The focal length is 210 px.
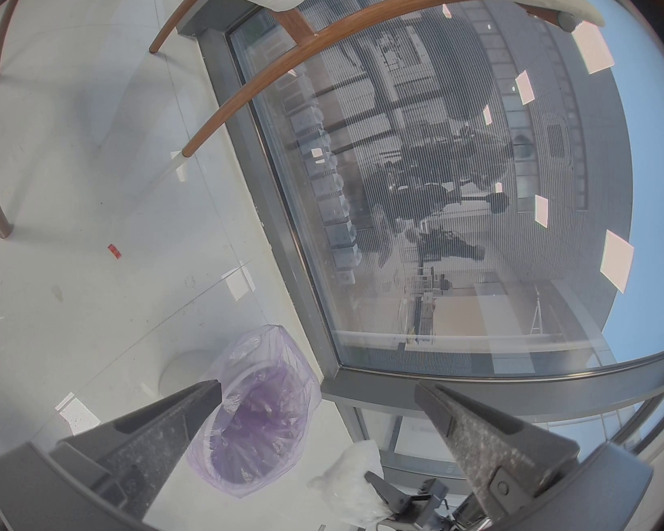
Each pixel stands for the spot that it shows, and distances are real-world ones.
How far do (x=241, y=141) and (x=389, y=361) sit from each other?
1.00 metres

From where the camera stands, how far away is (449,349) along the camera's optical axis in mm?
697

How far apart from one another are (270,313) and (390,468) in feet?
6.45

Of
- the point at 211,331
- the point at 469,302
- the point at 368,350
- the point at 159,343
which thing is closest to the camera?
the point at 159,343

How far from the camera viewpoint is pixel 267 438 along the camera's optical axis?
30.8cm

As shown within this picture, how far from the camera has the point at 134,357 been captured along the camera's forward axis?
0.28 meters

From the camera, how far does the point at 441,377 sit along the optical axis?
743mm

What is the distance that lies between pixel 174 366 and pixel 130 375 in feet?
0.32

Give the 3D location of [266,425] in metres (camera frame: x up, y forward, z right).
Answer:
(-0.311, 0.328, -0.123)

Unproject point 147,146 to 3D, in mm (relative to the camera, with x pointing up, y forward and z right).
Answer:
(282, 334, -404)

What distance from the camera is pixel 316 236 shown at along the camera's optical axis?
738 mm

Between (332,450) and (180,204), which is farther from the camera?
(332,450)

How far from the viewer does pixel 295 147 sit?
0.63 metres

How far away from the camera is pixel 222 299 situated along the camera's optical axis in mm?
497

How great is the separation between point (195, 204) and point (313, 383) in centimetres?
50.7

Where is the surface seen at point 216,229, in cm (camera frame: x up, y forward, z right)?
(9.9, 50.1, -30.2)

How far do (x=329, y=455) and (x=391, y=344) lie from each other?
2.604 ft

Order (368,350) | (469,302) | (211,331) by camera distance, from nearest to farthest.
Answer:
(211,331) → (469,302) → (368,350)

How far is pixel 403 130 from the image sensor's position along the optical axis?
0.49 meters

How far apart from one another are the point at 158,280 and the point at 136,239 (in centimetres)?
9.8

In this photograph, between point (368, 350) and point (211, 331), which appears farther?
point (368, 350)

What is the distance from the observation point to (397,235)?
2.048ft
